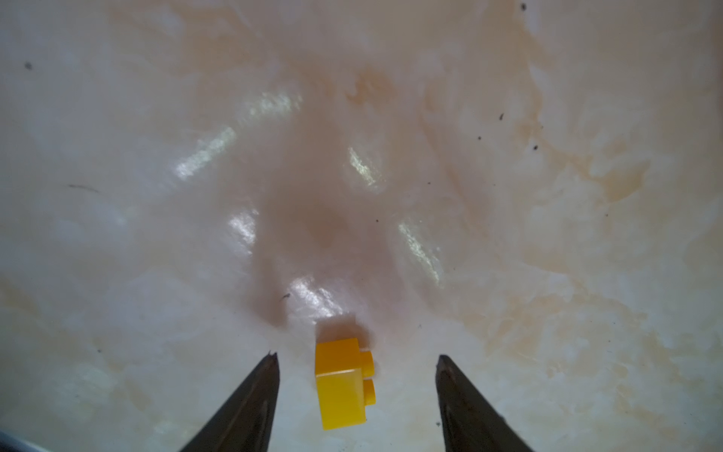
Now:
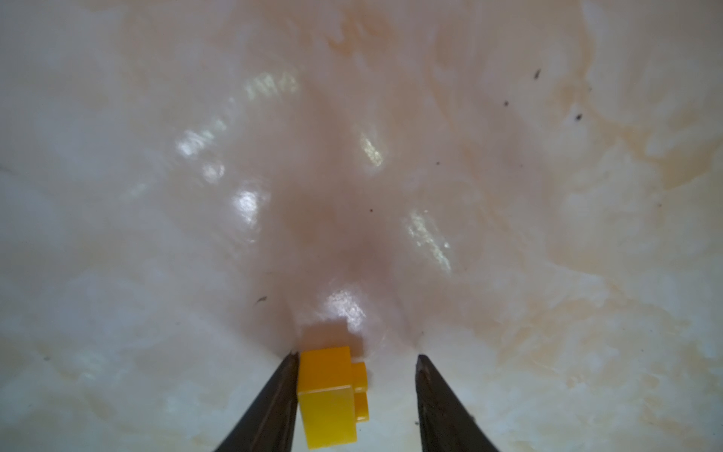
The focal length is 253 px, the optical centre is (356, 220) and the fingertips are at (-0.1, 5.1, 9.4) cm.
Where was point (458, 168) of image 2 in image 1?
[445, 187]
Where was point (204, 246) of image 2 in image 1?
[236, 249]
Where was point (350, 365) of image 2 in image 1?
[359, 354]
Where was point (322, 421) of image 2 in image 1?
[336, 402]
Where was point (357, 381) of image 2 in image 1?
[365, 368]
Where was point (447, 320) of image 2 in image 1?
[440, 314]
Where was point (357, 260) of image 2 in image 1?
[365, 262]
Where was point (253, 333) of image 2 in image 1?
[277, 326]
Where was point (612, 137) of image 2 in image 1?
[562, 162]
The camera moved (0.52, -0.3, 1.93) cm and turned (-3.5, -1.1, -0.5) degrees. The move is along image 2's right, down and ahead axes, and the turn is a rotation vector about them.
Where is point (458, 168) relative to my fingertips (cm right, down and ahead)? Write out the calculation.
Match in image 1: (445, 187)
Lens distortion: small
With the camera's turn undone = (445, 187) rotated by (3.5, 1.1, 0.5) degrees = (452, 172)
Shift in x = 452 - 458 = -6 px, too small to triangulate
Depth ≈ 7.7 cm
Right of the camera = (x - centre x) × depth / focal length = (458 - 356) × 7.7 / 253 = 3.1 cm
Down from the camera = (y - centre y) × depth / focal length = (168 - 220) × 7.7 / 253 = -1.6 cm
Offset = (right, down, depth) - fingertips = (3.1, -1.6, 7.7) - (-0.1, 5.1, 9.4) = (3.2, -6.7, -1.7) cm
Between the fingers? no
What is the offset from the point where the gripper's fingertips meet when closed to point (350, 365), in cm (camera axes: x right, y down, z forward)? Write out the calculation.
Match in image 1: (359, 354)
Lens distortion: small
With the camera's turn undone = (359, 354) rotated by (3.5, 1.1, 0.5) degrees = (363, 335)
Shift in y = 335 - 365 = -30 px
Pixels from centre = 335 - 220 = 115 px
Depth = (focal length × move down - pixels from centre × move ahead) / shift = (253 × (-0.3) - 115 × 1.93) / (-30) = (-75.9 - 221.95) / (-30) = -297.85 / (-30) = 9.9 cm
Right of the camera ≈ -0.2 cm
Down from the camera ≈ 5.3 cm
Offset = (right, down, depth) - fingertips = (-0.2, 5.3, 9.9) - (-0.1, 5.1, 9.4) = (-0.1, 0.2, 0.5) cm
Between the fingers? yes
